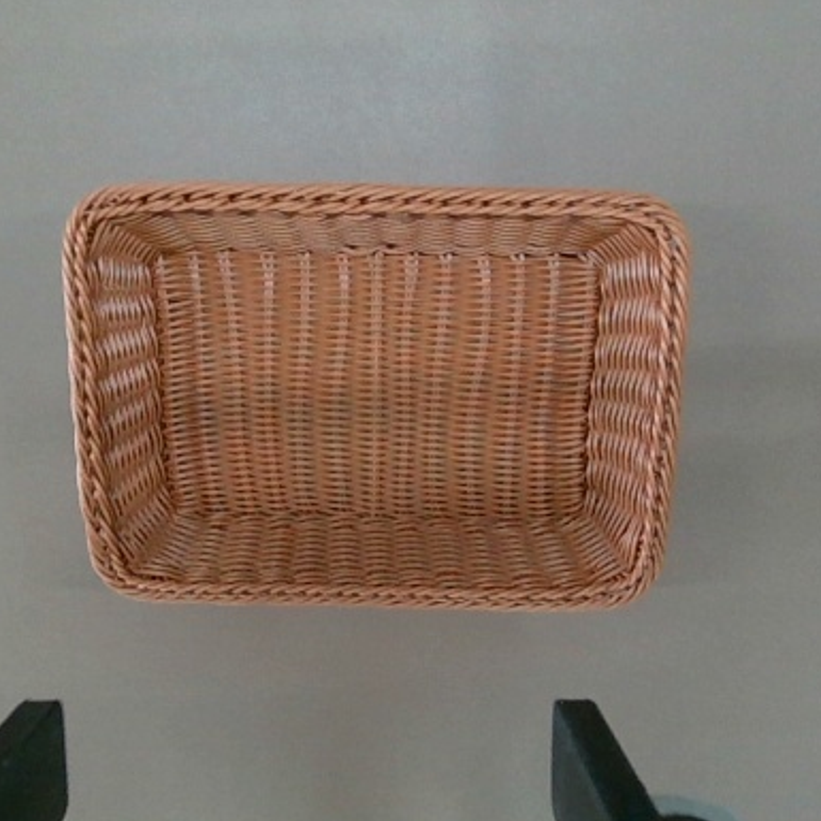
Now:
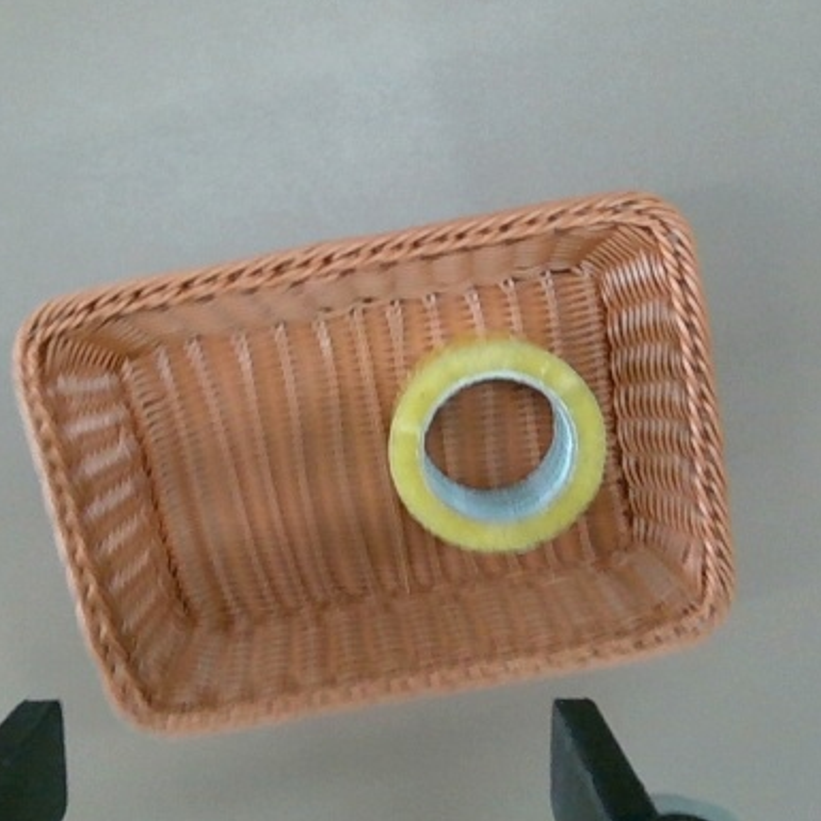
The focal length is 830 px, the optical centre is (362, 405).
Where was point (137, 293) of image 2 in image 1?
[187, 195]
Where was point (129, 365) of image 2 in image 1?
[162, 262]
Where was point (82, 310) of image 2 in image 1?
[134, 201]
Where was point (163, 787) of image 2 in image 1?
[117, 651]
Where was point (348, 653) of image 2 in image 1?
[308, 558]
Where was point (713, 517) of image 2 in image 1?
[656, 499]
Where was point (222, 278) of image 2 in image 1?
[267, 197]
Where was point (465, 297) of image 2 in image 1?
[478, 261]
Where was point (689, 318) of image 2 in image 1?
[672, 319]
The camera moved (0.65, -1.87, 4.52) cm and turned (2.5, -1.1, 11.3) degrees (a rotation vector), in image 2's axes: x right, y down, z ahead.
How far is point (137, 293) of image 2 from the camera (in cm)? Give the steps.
In image 1: (187, 195)
Lens distortion: small
Corrected for the turn = (187, 195) rotated by (-2.5, 1.1, -11.3) degrees = (171, 270)
Shift in x = 171 − 137 = 34 px
Pixels from centre = 171 − 362 = -191 px
Depth = (focal length × move right − pixels from centre × move ahead) / shift = (830 × 0.65 − (-191) × 4.52) / 34 = (539.5 − (-863.32)) / 34 = 1402.82 / 34 = 41.3 cm
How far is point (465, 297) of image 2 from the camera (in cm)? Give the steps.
In image 1: (478, 261)
Lens distortion: small
Corrected for the turn = (478, 261) rotated by (-2.5, 1.1, -11.3) degrees = (466, 276)
Shift in y = 276 − 297 = -21 px
Pixels from centre = 276 − 405 = -129 px
Depth = (focal length × move down − pixels from centre × move ahead) / shift = (830 × (-1.87) − (-129) × 4.52) / (-21) = (-1552.1 − (-583.08)) / (-21) = -969.02 / (-21) = 46.1 cm
